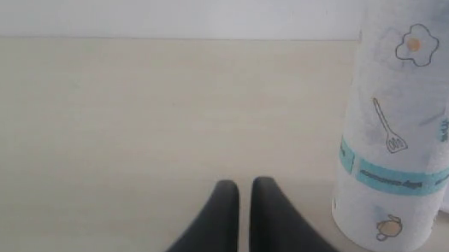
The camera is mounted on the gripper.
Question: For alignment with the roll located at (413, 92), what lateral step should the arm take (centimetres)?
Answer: right 10.1

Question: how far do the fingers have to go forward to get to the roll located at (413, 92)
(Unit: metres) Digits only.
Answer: 0.145

